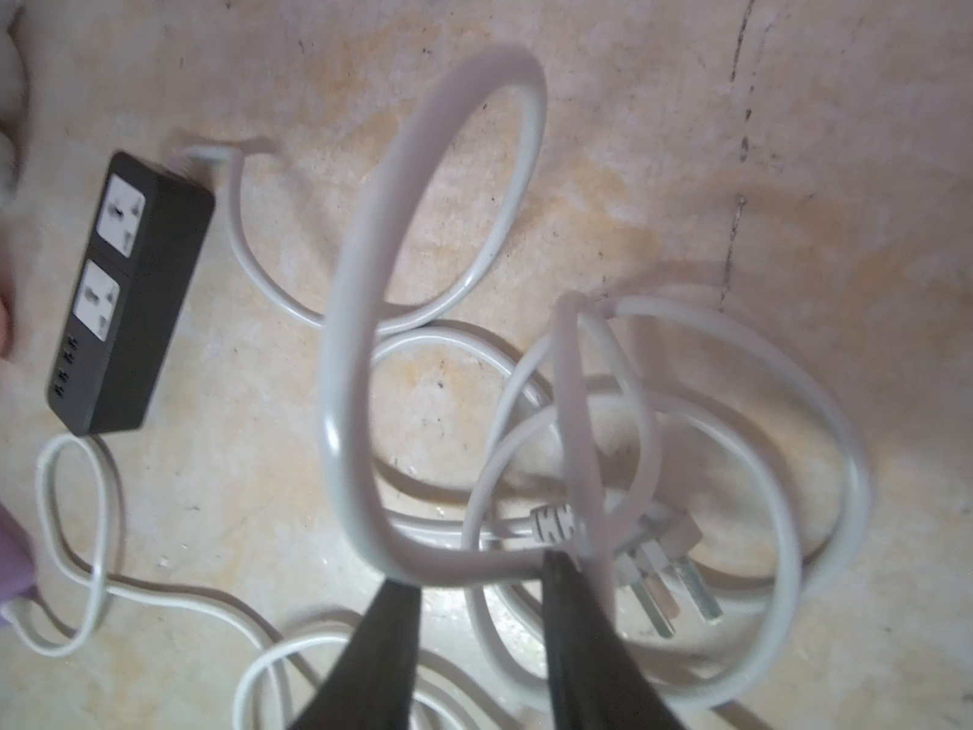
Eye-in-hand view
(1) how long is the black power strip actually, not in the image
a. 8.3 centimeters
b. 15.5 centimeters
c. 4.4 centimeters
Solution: b
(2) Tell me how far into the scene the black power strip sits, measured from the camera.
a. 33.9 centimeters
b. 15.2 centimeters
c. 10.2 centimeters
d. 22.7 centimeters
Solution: d
